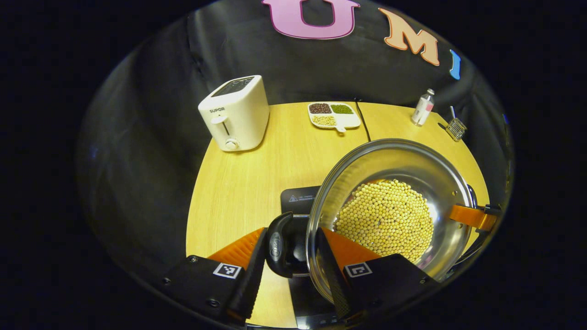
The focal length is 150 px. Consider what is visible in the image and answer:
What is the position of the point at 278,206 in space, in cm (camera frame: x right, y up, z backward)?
(-2.8, -8.3, -26.4)

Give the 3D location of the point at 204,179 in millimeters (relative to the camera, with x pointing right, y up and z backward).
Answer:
(-217, -34, -310)

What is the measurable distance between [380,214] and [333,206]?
75mm

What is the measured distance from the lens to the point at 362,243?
0.15 metres

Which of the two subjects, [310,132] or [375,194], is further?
[310,132]

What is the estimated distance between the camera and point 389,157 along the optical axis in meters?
0.16

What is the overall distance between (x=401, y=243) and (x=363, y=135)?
0.33m

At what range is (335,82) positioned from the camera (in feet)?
1.49

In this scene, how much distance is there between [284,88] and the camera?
476 mm

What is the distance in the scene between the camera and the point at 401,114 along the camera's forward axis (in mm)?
446

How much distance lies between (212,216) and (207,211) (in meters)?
0.02

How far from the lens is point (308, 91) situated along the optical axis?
494 millimetres

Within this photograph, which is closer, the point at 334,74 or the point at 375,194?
the point at 375,194

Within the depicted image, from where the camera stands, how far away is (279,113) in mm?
458

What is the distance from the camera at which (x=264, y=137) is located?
1.266ft

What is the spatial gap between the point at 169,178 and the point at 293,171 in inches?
12.67

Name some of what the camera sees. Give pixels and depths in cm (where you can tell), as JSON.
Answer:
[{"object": "black induction cooktop", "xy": [299, 200], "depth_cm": 21.7}, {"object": "small bottle", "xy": [423, 107]}, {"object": "white toaster", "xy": [236, 114], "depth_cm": 25.5}, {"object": "wire holder", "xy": [455, 128]}, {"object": "steel pot", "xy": [412, 169], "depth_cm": 17.2}]

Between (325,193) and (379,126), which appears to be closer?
(325,193)
